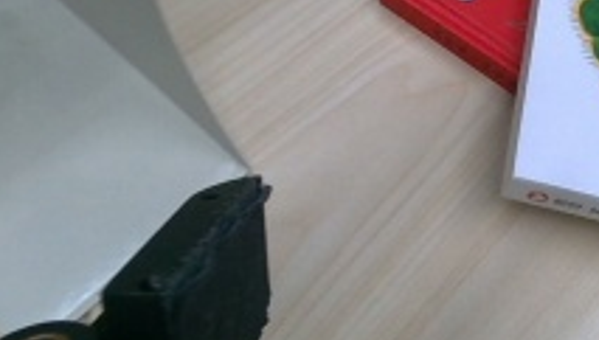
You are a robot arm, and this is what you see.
(1) Would you say point (487, 141) sits under 0.091 m away from the camera?
A. No
B. Yes
Solution: A
(2) What is the depth value of point (46, 116)?
A. 0.092 m
B. 0.225 m
C. 0.059 m
D. 0.144 m
Solution: B
(3) How far away from the viewer does point (60, 203) sit?
A. 0.130 m
B. 0.339 m
C. 0.210 m
Solution: C
(4) What's the depth to point (91, 304)?
A. 0.400 m
B. 0.193 m
Solution: B
(5) depth of point (181, 158)
A. 0.215 m
B. 0.787 m
C. 0.412 m
D. 0.113 m
Solution: A
(6) Estimate the camera's range to point (97, 26).
A. 0.428 m
B. 0.132 m
C. 0.238 m
Solution: C
(7) depth of point (504, 141)
A. 0.212 m
B. 0.321 m
C. 0.141 m
D. 0.093 m
Solution: A
